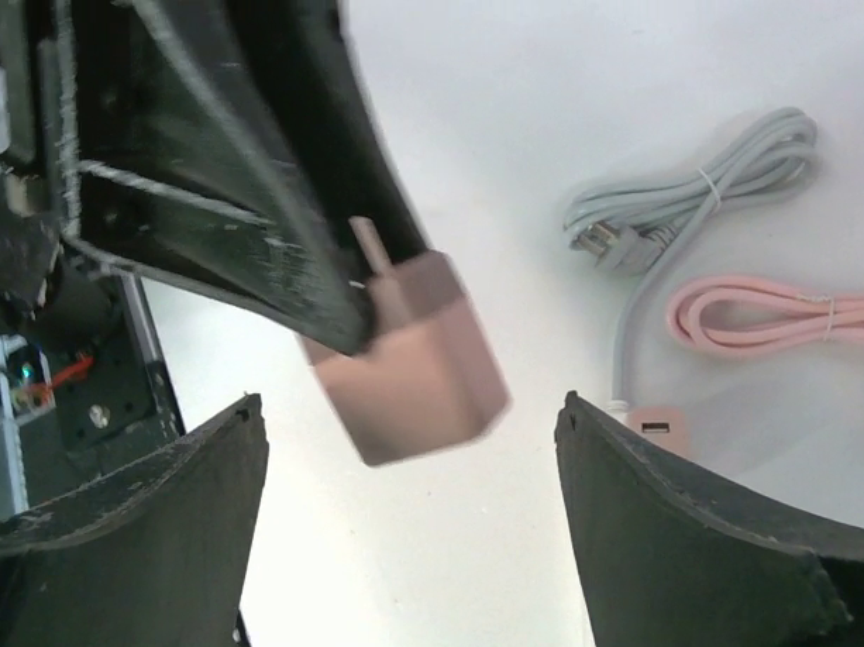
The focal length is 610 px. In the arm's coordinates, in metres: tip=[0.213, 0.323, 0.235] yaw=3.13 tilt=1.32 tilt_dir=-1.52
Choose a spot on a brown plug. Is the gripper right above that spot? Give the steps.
Brown plug: pixel (416, 393)
Going straight down, the gripper lands at: (413, 407)
Error right in the image ≈ 0.003 m
Error up in the image ≈ 0.001 m
Image right, in the arm's axes = (cos(yaw), sin(yaw)) = (cos(3.13), sin(3.13)) = (-1.000, 0.012)
Image up, in the arm's axes = (-sin(yaw), cos(yaw)) = (-0.012, -1.000)
Move = error right × image right + error up × image up = 0.003 × (-1.000, 0.012) + 0.001 × (-0.012, -1.000) = (-0.003, -0.001) m
Goal = tip + move = (0.213, 0.323) + (-0.003, -0.001) = (0.210, 0.322) m
Length of the move = √((-0.003)² + (-0.001)²) = 0.003 m
Lined up (within 0.02 m)? 0.003 < 0.02, so yes
